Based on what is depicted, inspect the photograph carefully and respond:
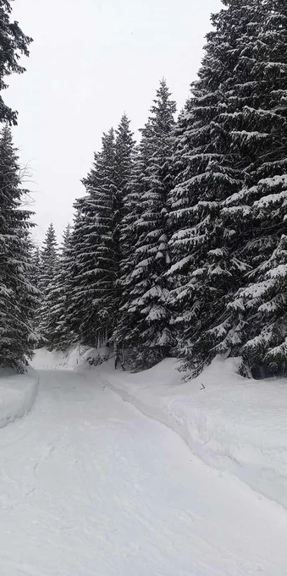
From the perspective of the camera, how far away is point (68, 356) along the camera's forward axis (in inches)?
1492

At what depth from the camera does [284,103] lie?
9.80 meters

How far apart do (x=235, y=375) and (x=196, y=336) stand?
8.28 feet

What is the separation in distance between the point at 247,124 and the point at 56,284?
2886 centimetres

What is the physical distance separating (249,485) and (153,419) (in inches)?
214

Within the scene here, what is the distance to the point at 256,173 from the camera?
427 inches

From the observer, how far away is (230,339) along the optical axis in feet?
37.8

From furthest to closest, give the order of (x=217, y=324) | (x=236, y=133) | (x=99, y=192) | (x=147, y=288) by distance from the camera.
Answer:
1. (x=99, y=192)
2. (x=147, y=288)
3. (x=217, y=324)
4. (x=236, y=133)

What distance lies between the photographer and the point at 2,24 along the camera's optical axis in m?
10.1

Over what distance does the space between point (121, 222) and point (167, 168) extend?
17.4ft

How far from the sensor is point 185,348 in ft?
43.8

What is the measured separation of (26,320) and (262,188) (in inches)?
466

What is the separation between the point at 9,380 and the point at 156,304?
25.5 ft

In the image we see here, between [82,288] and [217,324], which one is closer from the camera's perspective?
[217,324]

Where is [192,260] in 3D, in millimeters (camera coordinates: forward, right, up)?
(13131, 1860, 1061)

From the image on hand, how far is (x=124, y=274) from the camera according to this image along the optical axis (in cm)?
2222

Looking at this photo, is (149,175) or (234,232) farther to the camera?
(149,175)

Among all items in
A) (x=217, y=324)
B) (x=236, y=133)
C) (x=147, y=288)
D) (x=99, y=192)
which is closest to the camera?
(x=236, y=133)

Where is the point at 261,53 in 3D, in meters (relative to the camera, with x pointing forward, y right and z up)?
(10.91, 3.75, 7.47)

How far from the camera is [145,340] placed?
19025 mm

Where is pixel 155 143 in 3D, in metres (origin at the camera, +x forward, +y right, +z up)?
(19.29, 0.66, 8.12)

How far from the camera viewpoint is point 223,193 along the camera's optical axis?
12.5 metres

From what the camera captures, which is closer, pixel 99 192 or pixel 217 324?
pixel 217 324
